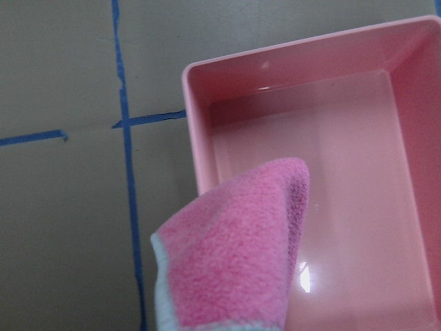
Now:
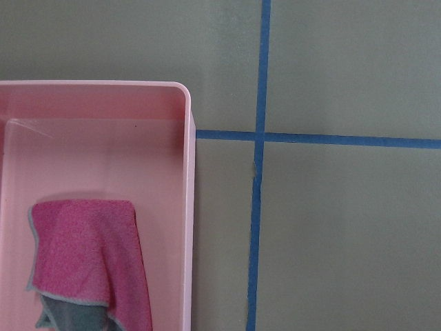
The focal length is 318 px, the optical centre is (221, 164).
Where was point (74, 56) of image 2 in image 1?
[258, 33]
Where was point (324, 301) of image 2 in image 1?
out of view
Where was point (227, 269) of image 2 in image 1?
out of view
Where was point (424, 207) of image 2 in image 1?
out of view
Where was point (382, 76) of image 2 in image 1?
out of view
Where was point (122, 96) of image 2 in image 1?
[357, 46]
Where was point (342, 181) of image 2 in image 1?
out of view
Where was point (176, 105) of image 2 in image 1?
[393, 49]
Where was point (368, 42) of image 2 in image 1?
out of view
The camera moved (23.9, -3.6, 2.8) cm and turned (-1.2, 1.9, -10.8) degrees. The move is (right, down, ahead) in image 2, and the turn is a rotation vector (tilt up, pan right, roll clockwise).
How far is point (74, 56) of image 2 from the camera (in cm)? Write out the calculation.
Same point in image 1: (258, 33)
Lens distortion: small
Without the rotation = (258, 33) rotated by (1.2, -1.9, 10.8) degrees = (272, 34)
Shift in x = 272 - 74 = 198 px
Pixels from centre = 272 - 221 = 51 px
Depth = (focal length × move right - pixels from centre × move ahead) / shift = (318 × 23.9 - 51 × 2.8) / 198 = (7600.2 - 142.8) / 198 = 7457.4 / 198 = 37.7 cm
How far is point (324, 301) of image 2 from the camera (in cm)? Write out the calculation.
Same point in image 1: out of view, so can't triangulate
Depth by eye ≈ 34.7 cm
